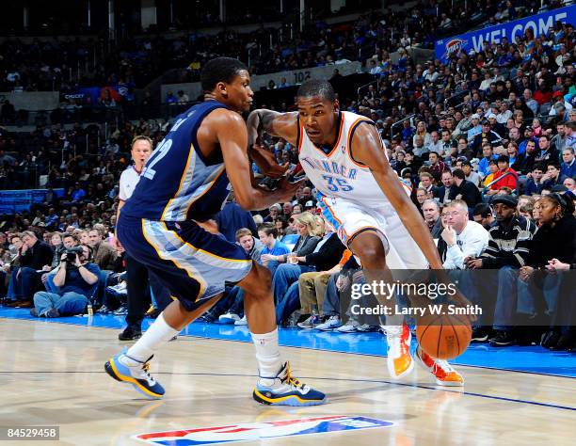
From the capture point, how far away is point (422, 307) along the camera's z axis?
13.6ft

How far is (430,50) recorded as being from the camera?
19438 mm

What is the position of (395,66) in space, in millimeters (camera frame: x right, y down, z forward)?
(2637, -3835, 18969)

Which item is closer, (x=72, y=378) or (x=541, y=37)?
(x=72, y=378)

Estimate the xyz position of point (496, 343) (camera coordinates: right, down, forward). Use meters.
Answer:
(1.70, 0.99, 6.32)

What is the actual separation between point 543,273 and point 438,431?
3266 mm

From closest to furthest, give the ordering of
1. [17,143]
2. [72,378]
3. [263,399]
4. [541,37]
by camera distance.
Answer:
[263,399]
[72,378]
[541,37]
[17,143]

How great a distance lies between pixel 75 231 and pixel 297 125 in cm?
738

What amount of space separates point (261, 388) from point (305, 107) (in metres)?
1.46

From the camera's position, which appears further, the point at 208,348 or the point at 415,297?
the point at 208,348

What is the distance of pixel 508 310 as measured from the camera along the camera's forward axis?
20.4ft

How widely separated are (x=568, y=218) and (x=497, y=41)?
36.2ft

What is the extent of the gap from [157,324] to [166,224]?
59cm

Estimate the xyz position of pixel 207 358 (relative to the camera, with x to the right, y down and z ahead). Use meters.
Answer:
(-0.58, 0.98, 5.63)

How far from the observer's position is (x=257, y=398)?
3.80 m

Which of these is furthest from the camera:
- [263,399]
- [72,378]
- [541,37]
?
[541,37]

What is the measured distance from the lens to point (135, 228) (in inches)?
146

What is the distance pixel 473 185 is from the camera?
9.56m

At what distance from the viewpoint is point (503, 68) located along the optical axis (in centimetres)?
1457

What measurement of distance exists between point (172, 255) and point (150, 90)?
23.6 metres

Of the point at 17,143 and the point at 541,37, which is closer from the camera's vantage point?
the point at 541,37

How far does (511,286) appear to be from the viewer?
622 centimetres

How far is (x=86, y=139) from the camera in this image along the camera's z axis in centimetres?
2327
